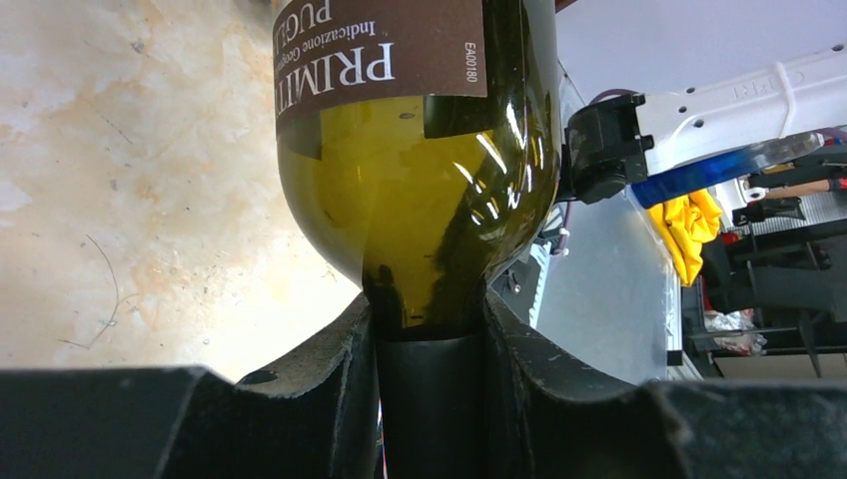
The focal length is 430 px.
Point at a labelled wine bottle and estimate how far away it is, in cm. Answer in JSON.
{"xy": [419, 142], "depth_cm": 8.5}
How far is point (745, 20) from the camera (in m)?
0.582
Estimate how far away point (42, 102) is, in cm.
20.9
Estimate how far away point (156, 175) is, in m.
0.239
